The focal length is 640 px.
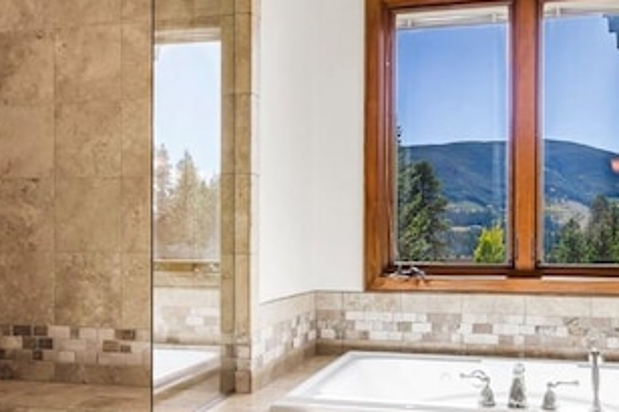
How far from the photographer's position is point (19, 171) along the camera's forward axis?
2856mm

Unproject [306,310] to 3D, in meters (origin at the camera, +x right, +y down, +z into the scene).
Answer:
(-0.01, 0.51, 3.09)

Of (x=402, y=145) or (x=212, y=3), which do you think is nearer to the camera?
(x=212, y=3)

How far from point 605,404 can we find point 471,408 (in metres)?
0.90

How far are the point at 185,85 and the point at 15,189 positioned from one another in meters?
1.03

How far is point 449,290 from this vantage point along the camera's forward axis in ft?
9.94

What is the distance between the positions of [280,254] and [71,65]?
1.19 m

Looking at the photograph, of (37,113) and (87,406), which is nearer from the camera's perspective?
(87,406)

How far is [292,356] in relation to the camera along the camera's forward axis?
9.39 feet

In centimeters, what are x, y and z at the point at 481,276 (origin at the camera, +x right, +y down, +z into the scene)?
(86, 35, 308)

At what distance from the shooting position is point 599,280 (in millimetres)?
2886

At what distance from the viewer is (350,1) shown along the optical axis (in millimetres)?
3287

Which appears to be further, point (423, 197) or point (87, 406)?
point (423, 197)

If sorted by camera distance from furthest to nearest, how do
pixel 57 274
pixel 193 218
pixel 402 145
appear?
pixel 402 145
pixel 57 274
pixel 193 218

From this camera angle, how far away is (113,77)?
2753 mm

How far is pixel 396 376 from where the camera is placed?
9.40 feet

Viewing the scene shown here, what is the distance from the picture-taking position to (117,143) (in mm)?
2710

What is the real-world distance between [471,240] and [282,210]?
98cm

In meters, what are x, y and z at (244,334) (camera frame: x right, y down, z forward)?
(-0.25, 0.50, 2.48)

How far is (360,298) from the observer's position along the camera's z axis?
10.4ft

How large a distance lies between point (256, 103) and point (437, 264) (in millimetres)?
1252

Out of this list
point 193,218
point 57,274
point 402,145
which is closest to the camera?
point 193,218

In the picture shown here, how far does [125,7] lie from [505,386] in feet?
7.47
